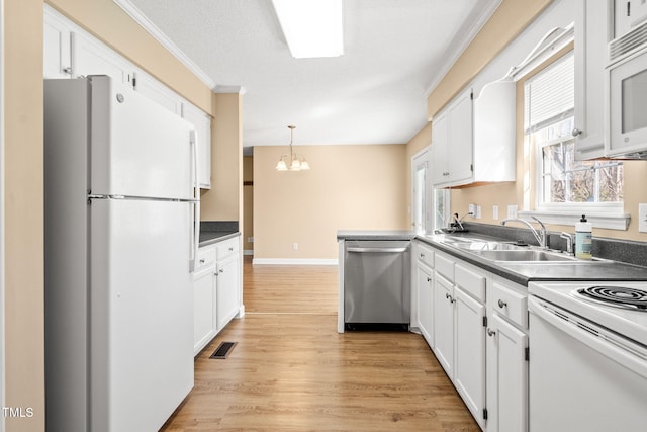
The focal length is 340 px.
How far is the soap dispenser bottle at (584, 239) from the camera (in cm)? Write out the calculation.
Edges: (584, 214), (583, 258)
Actual size: about 20.3 cm
Size in the image = sqrt((584 - 583)^2 + (258 - 214)^2) = 44 px
Distance from the camera = focal length * actual size / size in the image = 340 * 20.3 / 44 = 156.9 cm
